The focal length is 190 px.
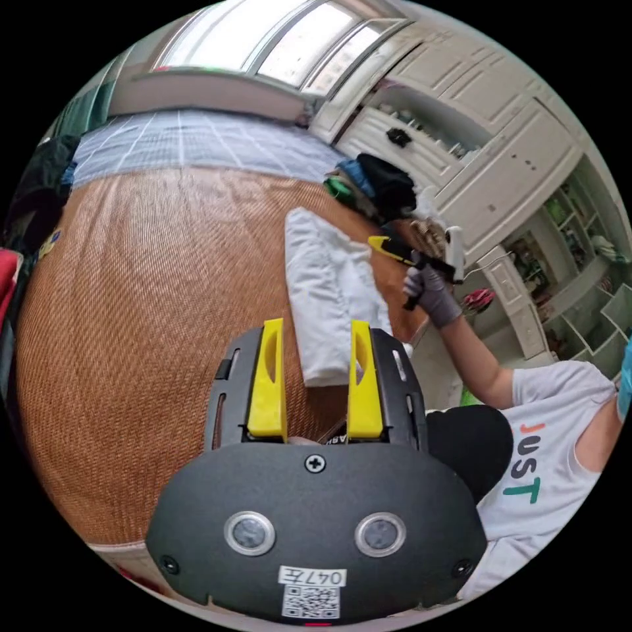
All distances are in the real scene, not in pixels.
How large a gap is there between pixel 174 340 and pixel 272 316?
0.23 metres

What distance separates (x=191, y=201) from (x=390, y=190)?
116.0 cm

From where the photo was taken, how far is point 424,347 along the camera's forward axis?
2.62 m

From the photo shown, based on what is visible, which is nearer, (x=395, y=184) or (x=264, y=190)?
(x=264, y=190)

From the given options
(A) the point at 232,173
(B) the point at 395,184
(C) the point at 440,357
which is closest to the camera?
(A) the point at 232,173

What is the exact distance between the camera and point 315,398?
398 mm

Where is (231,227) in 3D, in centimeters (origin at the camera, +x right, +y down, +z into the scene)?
(-28.9, -31.2, 53.2)

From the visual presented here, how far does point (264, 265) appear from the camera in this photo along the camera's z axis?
52.5 cm

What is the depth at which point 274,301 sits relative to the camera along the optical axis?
0.48 metres

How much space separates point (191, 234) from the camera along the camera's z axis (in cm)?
43.2

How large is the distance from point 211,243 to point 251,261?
0.13 m

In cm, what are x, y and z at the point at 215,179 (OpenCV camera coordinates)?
(-46.7, -64.4, 61.6)

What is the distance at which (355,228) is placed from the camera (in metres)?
1.03

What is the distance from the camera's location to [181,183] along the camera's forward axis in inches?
19.74

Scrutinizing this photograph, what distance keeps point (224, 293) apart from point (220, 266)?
89 mm

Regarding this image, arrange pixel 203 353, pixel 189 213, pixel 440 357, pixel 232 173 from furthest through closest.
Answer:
pixel 440 357 → pixel 232 173 → pixel 189 213 → pixel 203 353

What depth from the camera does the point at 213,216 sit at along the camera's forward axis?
51.4 cm

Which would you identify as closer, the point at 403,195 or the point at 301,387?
the point at 301,387

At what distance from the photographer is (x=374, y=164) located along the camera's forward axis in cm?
97.8

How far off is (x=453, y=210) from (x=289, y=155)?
6.417ft

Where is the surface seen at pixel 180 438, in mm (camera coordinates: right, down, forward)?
(-237, 199, 226)

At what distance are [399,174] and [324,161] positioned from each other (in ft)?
3.94

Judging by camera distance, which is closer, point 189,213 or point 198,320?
point 198,320
